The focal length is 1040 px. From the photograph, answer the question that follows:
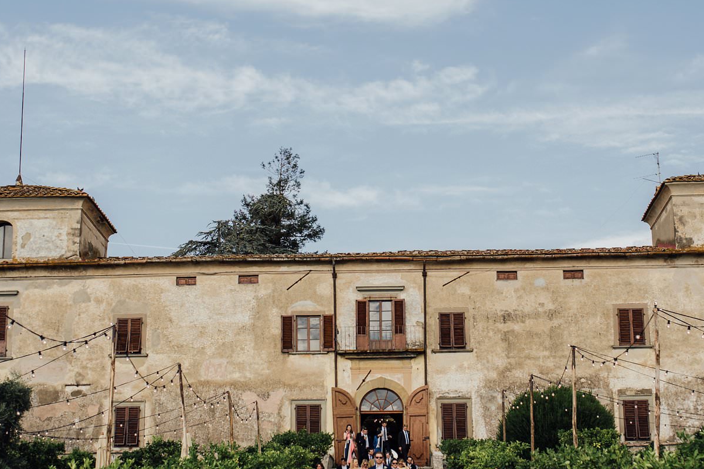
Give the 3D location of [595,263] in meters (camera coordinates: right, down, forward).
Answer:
(7.18, 0.86, 30.63)

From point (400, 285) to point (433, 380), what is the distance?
118 inches

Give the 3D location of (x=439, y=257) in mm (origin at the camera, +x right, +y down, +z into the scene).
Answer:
(2611, 671, 30914)

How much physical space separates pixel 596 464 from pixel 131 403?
19158mm

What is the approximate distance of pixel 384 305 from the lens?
31083mm

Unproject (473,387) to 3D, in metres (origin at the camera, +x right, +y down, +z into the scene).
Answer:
(3.51, 4.42, 30.22)

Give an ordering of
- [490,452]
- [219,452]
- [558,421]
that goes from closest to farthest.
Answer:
[219,452] → [490,452] → [558,421]

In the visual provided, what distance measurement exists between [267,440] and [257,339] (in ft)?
9.60

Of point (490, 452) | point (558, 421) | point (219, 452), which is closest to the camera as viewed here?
point (219, 452)

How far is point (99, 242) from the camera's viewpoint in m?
35.1

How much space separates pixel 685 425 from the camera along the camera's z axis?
96.4 ft

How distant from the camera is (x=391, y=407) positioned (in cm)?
3054

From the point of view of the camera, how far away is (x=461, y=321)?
3059cm

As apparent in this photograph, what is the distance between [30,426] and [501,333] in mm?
13835

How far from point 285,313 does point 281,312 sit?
11cm

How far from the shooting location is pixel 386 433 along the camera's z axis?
94.2ft

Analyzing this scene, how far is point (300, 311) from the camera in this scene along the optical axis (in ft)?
102

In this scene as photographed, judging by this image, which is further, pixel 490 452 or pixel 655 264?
pixel 655 264

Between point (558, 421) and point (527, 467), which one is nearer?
point (527, 467)

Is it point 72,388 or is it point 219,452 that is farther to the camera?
point 72,388

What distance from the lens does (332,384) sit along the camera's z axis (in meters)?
30.5

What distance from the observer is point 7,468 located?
26.7 m

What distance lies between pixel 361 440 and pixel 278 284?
5.36 meters
